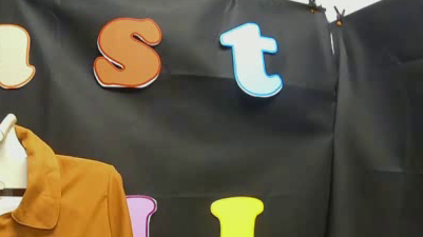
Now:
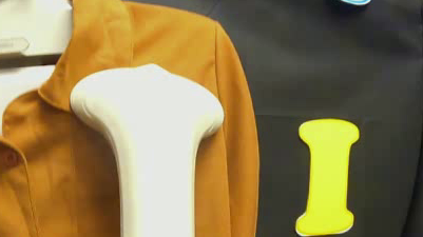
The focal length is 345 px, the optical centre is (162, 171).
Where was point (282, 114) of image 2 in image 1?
[196, 195]
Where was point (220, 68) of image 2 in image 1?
[111, 199]
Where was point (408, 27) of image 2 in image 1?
[319, 107]
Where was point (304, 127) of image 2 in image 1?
[215, 205]
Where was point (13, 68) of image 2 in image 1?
out of view
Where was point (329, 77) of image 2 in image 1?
[237, 162]
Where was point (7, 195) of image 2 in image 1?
out of view
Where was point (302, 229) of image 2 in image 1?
out of view
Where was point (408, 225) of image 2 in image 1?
out of view
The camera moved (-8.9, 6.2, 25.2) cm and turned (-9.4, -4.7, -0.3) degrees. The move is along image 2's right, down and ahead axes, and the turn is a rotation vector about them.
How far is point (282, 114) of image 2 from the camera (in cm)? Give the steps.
In image 1: (196, 195)
Lens distortion: too large to triangulate
Depth by eye: about 72.6 cm
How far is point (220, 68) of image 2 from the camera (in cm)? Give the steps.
In image 1: (111, 199)
Lens distortion: too large to triangulate
Depth by eye: about 28.3 cm
